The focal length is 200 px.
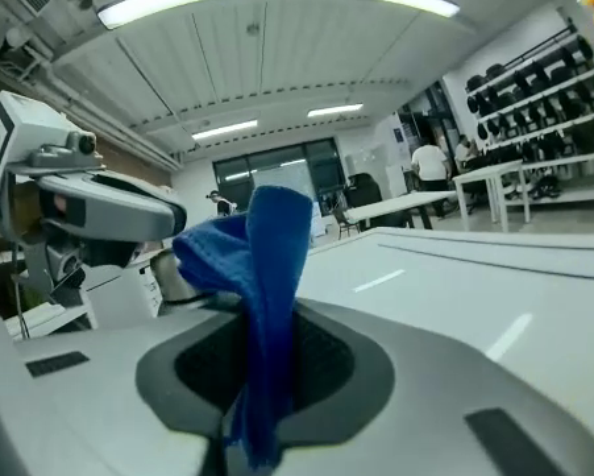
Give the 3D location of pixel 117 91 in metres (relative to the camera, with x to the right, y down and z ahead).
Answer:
(-2.244, -1.759, 1.455)

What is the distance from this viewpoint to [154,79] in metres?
1.582

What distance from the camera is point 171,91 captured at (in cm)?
193.3

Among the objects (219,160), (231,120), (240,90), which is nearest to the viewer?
(240,90)

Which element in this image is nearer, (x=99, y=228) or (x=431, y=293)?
(x=99, y=228)

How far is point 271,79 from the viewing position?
2.398m

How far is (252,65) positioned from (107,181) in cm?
290.7

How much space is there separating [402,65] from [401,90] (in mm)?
760

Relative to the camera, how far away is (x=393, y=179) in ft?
15.943

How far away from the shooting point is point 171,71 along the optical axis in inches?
62.18

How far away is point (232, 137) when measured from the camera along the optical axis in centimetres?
396.0

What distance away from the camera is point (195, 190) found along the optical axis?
164.43 inches

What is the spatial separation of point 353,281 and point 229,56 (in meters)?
2.745

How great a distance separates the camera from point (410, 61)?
7.919 ft

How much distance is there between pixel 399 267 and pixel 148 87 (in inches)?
123.68

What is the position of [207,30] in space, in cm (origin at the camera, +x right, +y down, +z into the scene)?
(-86.2, -205.5, 119.9)

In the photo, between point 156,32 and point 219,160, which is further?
point 219,160
